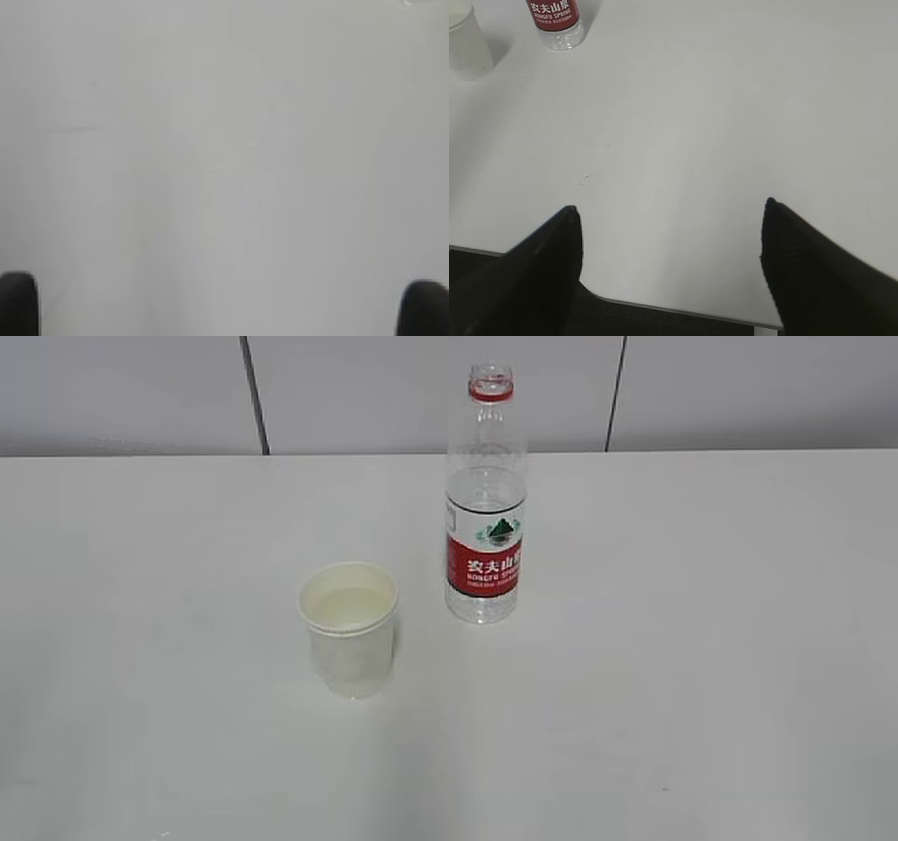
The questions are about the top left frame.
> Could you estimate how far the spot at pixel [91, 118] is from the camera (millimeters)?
Roughly 382 millimeters
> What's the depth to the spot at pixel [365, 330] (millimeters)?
Roughly 346 millimeters
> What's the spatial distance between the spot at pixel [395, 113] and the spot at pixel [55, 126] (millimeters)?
Roughly 193 millimeters
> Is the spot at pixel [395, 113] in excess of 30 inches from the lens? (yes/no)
No
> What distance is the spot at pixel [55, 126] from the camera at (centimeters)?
Roughly 37.8 centimeters
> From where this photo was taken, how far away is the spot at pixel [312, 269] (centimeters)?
Roughly 35.7 centimeters
